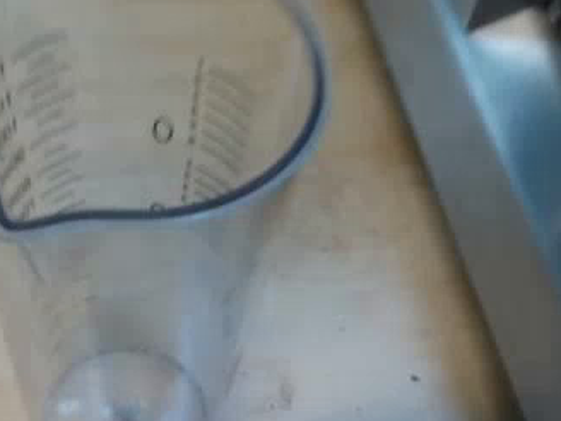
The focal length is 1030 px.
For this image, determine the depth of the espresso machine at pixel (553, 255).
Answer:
approximately 8.2 in
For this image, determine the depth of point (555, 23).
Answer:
approximately 9.4 in
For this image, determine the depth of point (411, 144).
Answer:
approximately 11.4 in
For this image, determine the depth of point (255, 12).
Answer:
approximately 6.3 in
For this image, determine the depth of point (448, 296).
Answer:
approximately 10.3 in
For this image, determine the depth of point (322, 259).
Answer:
approximately 10.3 in
